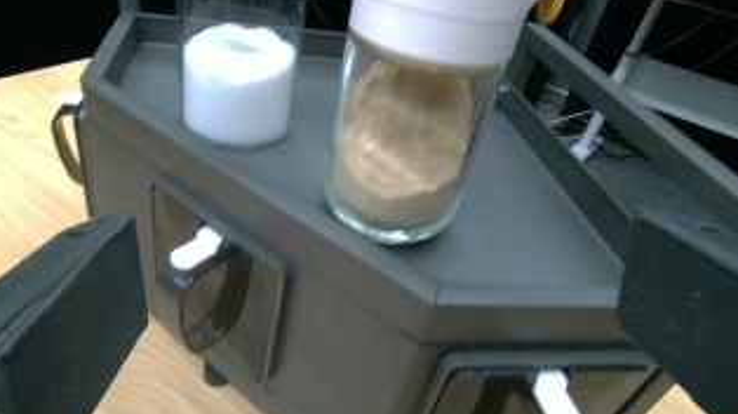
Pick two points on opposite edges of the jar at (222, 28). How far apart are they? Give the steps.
True span: about 5.2 cm
Opposite edges: (178, 27), (303, 31)
Span in pixels = sqrt((303 - 178)^2 + (31 - 27)^2) = 125 px
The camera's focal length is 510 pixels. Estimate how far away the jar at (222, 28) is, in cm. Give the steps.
Depth = focal length * true span / span in pixels = 510 * 5.2 / 125 = 21.2 cm
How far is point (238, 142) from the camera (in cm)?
23.6
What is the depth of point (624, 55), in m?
1.753
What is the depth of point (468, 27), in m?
0.147
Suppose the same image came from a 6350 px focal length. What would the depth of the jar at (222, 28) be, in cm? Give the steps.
Depth = focal length * true span / span in pixels = 6350 * 5.2 / 125 = 264.2 cm
